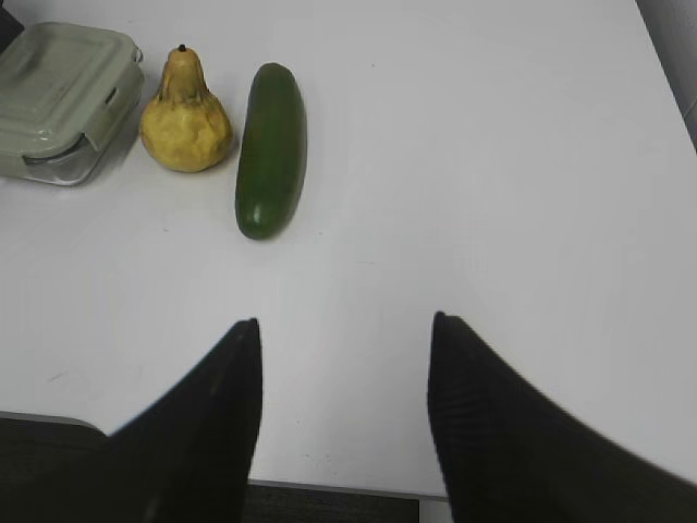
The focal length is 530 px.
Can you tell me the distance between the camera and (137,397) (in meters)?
0.334

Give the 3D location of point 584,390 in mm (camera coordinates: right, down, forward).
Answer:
(150, 96, 347)

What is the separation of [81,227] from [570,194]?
0.385 m

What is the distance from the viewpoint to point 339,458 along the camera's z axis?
318 millimetres

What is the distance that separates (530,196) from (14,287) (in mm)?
392

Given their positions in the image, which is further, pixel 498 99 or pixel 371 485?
pixel 498 99

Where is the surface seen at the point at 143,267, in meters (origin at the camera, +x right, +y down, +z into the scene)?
(-0.150, 0.019, 0.387)

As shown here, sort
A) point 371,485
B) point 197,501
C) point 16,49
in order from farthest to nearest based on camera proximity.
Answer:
1. point 16,49
2. point 371,485
3. point 197,501

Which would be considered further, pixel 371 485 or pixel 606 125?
pixel 606 125

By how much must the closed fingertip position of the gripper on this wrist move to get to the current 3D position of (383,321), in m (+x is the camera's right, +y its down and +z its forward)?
(0.024, 0.030, 0.249)

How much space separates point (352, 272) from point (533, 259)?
0.449ft

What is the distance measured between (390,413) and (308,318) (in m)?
0.084

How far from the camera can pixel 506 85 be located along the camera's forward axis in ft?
1.698

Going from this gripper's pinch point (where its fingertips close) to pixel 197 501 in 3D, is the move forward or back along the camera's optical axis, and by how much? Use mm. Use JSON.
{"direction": "back", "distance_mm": 49}

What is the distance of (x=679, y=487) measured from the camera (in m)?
0.062

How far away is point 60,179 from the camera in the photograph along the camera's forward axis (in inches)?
15.79

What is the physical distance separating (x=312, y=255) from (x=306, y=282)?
24mm

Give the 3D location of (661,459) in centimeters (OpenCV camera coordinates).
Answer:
(18.7, 13.1, 32.4)

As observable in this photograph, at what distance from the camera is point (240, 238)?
0.405 m

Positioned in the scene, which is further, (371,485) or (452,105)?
(452,105)

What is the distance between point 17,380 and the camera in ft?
1.104

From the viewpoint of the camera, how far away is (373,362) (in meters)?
0.353

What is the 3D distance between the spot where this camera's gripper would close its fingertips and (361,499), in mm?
231

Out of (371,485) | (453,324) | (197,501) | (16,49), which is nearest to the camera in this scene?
(197,501)

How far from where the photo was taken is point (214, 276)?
38.5 cm

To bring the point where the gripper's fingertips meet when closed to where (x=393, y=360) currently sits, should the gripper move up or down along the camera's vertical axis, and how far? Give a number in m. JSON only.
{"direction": "down", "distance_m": 0.053}

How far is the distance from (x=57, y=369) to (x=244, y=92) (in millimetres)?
284
